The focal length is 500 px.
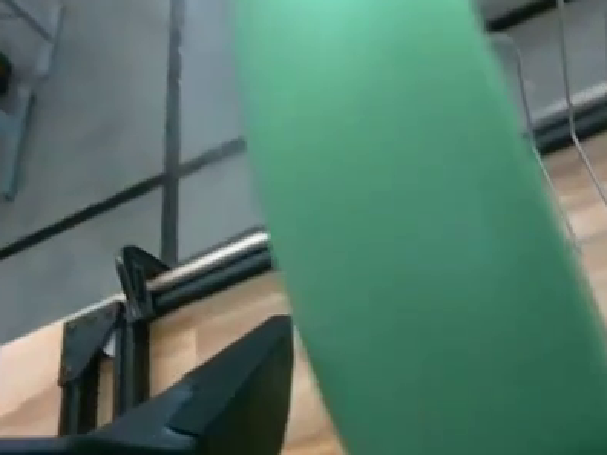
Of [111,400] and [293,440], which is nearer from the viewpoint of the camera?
[293,440]

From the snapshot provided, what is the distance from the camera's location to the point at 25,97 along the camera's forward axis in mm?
2691

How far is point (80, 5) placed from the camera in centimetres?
301.9

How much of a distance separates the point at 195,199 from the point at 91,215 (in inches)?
19.58

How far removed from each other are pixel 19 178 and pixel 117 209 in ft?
2.441

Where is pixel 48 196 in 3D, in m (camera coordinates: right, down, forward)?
(-1.077, -0.127, 2.216)

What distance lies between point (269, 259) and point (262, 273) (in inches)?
0.53

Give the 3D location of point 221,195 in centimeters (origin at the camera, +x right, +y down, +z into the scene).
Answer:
(-27.7, -10.9, 175.3)

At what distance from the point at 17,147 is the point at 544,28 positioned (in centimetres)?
233.5

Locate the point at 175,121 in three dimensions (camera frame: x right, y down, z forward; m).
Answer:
(-0.511, -0.426, 2.084)

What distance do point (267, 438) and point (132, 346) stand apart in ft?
1.216

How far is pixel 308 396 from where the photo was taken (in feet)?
1.145

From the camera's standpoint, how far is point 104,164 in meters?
2.153

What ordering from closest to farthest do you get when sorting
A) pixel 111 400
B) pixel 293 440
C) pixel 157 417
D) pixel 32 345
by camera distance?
pixel 157 417 → pixel 293 440 → pixel 111 400 → pixel 32 345

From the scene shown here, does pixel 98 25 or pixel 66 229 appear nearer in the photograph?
pixel 66 229

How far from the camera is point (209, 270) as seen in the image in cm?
43.9

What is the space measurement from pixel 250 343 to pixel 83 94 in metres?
2.726

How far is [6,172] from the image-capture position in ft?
7.871

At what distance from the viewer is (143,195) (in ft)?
6.347

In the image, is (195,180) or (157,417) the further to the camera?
(195,180)

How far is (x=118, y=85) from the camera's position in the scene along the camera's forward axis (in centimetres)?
242.0

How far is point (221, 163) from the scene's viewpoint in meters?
1.834

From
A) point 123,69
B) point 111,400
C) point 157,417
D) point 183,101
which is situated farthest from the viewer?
point 123,69
